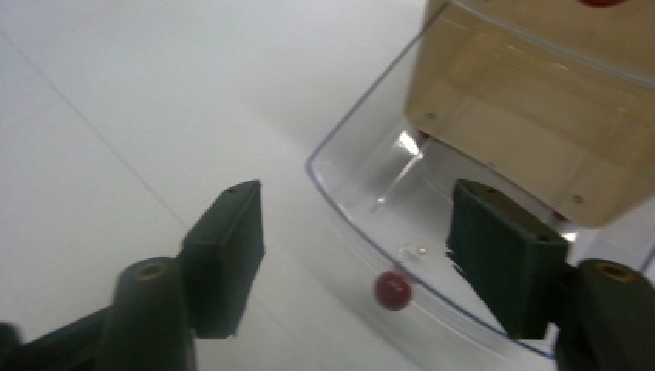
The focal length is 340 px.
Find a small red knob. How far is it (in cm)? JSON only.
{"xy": [391, 291], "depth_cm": 14.4}
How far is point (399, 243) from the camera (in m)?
0.193
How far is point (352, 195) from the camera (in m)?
0.211
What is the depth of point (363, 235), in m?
0.197
